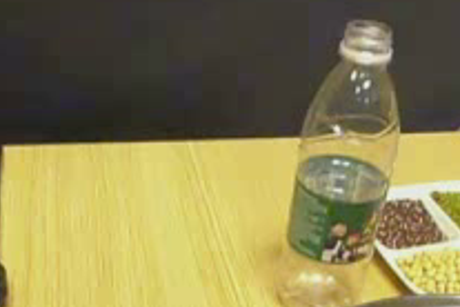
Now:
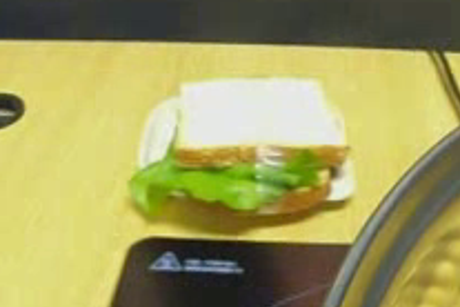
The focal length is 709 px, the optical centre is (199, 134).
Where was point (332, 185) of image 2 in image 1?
out of view
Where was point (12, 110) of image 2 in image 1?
out of view
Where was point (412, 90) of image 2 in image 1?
out of view
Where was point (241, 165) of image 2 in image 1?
out of view
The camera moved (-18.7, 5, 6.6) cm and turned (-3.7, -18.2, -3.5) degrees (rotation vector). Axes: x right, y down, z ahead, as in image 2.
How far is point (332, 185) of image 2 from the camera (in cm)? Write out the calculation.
In image 1: out of view, so can't triangulate
Estimated depth: about 43.8 cm
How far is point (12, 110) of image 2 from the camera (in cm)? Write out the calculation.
In image 1: out of view, so can't triangulate
Estimated depth: about 57.2 cm
